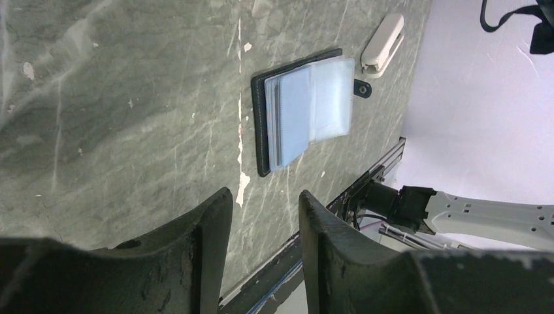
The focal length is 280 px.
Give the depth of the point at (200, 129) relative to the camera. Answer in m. 0.218 m
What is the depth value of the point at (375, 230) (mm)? 732 mm
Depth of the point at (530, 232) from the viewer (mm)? 377 mm
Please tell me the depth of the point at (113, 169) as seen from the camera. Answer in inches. 6.8 in
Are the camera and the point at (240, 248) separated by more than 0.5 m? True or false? False
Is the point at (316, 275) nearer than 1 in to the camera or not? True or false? False
